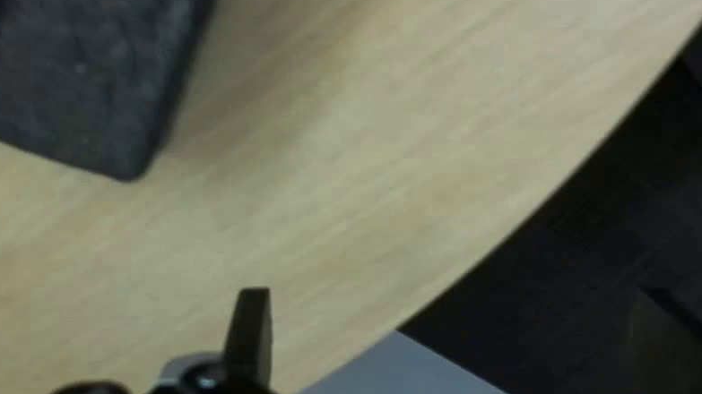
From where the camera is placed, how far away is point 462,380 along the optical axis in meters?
1.338

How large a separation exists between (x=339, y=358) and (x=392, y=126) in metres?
0.097

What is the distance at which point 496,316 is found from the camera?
1.305 meters

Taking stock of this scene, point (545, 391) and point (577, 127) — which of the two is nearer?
point (577, 127)

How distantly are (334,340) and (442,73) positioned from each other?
0.352ft

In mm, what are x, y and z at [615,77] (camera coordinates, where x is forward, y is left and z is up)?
(202, -78, 35)

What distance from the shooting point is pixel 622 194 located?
1197 mm

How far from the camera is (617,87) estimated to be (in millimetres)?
204

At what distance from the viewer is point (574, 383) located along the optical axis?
4.618 ft

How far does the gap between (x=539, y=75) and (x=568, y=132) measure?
0.022m

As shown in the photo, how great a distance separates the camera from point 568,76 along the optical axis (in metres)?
0.201

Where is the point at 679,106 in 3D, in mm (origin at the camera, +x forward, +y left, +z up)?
(1129, -542, 149)

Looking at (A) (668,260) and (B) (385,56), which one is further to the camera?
(A) (668,260)

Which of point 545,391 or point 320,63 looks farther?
point 545,391

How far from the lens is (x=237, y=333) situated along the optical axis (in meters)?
0.130

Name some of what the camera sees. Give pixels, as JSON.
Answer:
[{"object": "duster", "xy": [93, 39]}]

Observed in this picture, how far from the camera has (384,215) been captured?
0.717ft

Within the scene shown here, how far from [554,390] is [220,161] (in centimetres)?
137.2
